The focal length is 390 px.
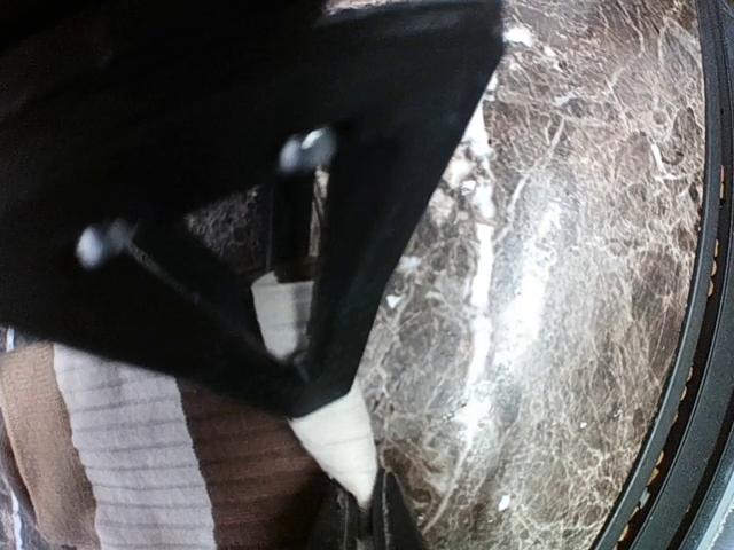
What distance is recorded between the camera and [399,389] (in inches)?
4.20

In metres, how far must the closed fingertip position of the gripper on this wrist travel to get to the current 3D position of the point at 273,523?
0.033

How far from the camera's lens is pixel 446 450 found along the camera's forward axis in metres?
0.103

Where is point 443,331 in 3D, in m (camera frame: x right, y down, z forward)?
(0.024, 0.015, 0.108)

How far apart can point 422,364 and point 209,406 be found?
0.062 meters

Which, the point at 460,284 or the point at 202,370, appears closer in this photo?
the point at 202,370

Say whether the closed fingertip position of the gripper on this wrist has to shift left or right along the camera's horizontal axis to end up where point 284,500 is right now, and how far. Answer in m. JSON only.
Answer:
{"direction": "left", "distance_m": 0.022}

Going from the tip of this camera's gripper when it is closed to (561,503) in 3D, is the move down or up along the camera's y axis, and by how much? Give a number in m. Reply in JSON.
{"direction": "down", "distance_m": 0.020}

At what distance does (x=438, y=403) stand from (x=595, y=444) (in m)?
0.055

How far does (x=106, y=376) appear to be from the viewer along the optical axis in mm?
107

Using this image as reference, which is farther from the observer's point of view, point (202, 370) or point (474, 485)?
point (474, 485)

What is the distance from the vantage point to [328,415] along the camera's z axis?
0.090 m

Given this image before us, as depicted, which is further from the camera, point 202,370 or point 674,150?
point 674,150

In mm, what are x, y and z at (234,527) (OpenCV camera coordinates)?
(-36, 74, 97)

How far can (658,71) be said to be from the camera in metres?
0.118

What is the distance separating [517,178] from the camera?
0.372ft

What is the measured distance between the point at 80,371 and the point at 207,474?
0.056m

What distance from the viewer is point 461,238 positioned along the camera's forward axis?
0.366 ft

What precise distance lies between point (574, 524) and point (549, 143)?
126mm

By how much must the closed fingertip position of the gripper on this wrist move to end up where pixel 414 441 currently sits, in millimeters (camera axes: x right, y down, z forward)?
(14, -5, 14)

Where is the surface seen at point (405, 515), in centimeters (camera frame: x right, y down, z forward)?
(0.9, 4.5, 6.5)

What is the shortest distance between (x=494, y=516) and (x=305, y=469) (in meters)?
0.059

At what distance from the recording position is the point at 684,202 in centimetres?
11.1

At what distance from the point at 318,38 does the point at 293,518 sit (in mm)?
113

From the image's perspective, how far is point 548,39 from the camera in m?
0.121
